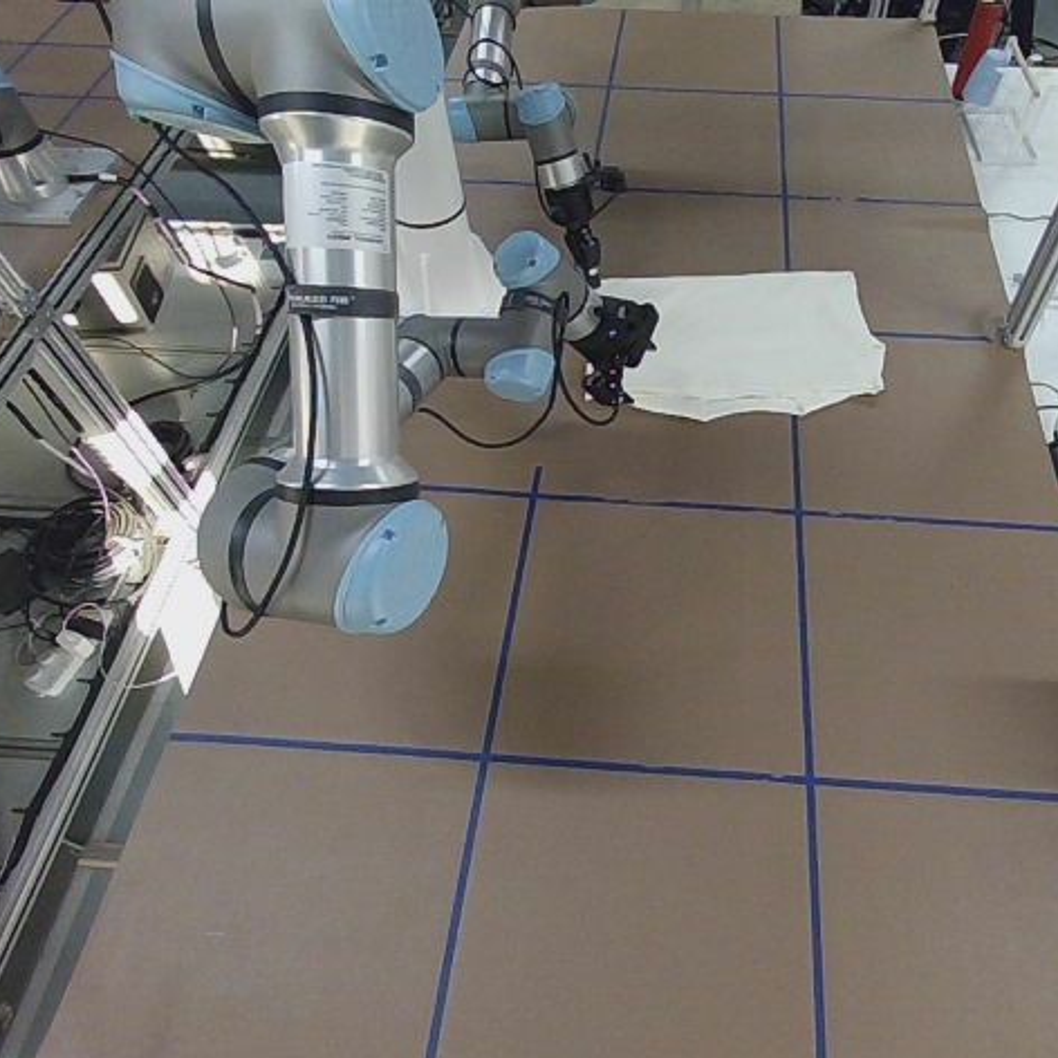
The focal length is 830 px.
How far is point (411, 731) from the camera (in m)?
1.03
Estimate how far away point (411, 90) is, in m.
0.62
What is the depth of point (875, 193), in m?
1.70
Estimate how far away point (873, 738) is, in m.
1.03
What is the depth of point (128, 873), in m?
0.94
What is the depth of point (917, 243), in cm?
161.2
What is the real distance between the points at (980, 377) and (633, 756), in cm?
87.5
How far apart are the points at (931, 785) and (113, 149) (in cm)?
204.0
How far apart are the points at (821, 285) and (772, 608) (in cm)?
66.3
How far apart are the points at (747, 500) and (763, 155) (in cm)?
93.2
